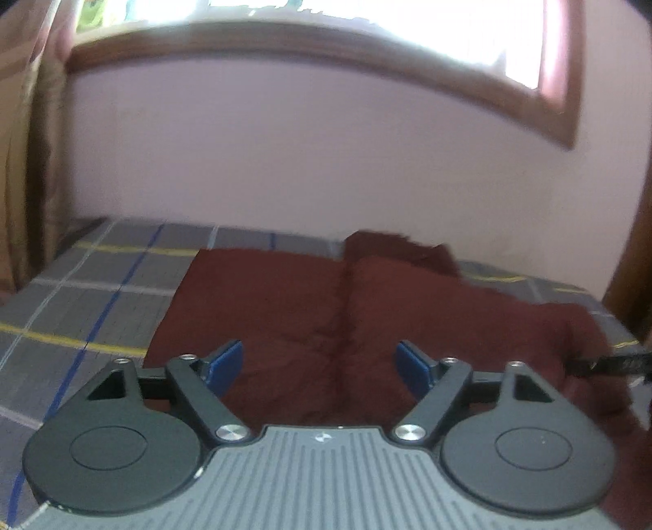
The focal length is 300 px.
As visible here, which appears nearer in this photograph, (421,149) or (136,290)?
(136,290)

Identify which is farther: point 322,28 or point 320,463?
point 322,28

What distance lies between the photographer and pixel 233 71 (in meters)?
0.430

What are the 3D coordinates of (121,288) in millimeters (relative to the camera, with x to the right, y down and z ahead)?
(-260, 18, 337)

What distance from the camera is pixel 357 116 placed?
0.490 metres

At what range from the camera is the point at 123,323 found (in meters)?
0.278

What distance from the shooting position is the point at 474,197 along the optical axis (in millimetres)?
576

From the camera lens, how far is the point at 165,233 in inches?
19.38

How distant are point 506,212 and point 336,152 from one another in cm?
41.7

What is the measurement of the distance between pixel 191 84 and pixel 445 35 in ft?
1.689

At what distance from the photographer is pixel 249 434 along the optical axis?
0.060 m

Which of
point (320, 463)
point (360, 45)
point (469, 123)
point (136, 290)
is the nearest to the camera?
point (320, 463)

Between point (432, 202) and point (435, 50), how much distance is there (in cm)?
31.8

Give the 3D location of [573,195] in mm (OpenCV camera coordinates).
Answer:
(688, -214, 578)

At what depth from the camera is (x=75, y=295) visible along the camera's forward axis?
0.300 meters

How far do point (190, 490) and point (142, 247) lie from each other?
0.487m

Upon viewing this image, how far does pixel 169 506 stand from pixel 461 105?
25.77 inches

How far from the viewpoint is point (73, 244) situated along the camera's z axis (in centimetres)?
40.8

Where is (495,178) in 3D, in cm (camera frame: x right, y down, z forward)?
(38.7, -21.0, 55.7)

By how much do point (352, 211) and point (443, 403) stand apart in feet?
1.738

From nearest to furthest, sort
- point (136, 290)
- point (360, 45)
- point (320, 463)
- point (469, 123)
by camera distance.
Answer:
point (320, 463)
point (136, 290)
point (360, 45)
point (469, 123)

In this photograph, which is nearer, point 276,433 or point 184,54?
point 276,433

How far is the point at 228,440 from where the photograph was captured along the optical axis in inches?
2.26
